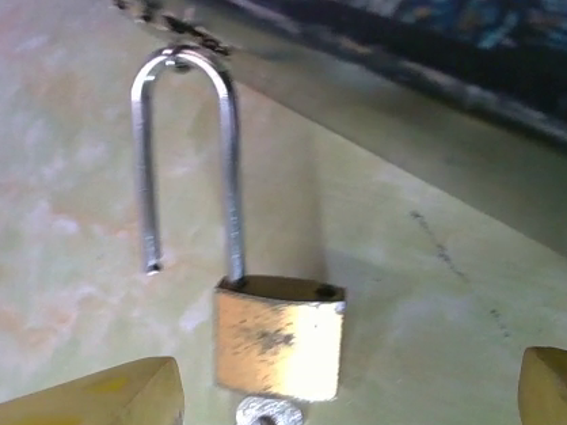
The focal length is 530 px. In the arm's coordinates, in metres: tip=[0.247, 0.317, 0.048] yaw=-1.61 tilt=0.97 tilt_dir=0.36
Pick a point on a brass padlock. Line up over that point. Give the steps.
Brass padlock: at (277, 323)
Spot straight below the gripper: (426, 386)
Offset right in the image ≈ -0.026 m
Offset up in the image ≈ 0.014 m
Image right, in the arm's axes = (cos(yaw), sin(yaw)) = (cos(-1.61), sin(-1.61)) = (-0.039, -0.999)
Image up, in the arm's axes = (-sin(yaw), cos(yaw)) = (0.999, -0.039)
Move = offset right · image right + offset up · image up = -0.026 · (-0.039, -0.999) + 0.014 · (0.999, -0.039) = (0.015, 0.025) m
Target = tip + move = (0.247, 0.317) + (0.015, 0.025) = (0.262, 0.342) m
Distance to move = √(0.015² + 0.025²) = 0.029 m
Lined up before moving (within 0.02 m)? 0.029 ≥ 0.02, so no
